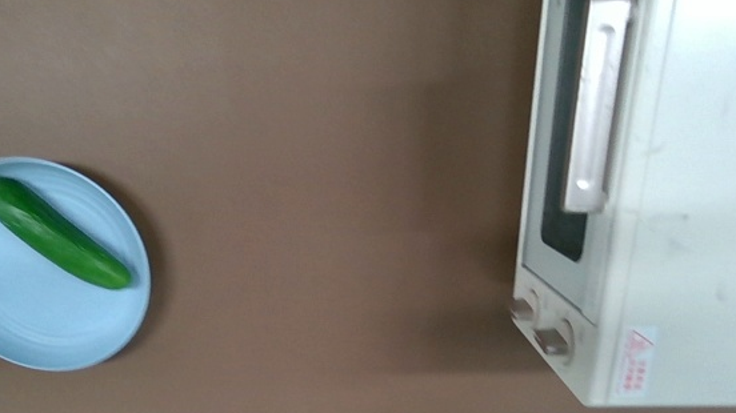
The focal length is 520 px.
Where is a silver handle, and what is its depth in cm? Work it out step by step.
Position in the image: (610, 12)
Endpoints: (576, 101), (614, 106)
Span in the image = sqrt((614 - 576)^2 + (106 - 101)^2) = 38 px
Real span ≈ 2.4 cm
Distance = focal length * real span / span in the image = 520 * 2.4 / 38 = 32.8 cm
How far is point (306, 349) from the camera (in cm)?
57.7
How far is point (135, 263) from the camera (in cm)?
53.3
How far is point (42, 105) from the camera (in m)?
0.497
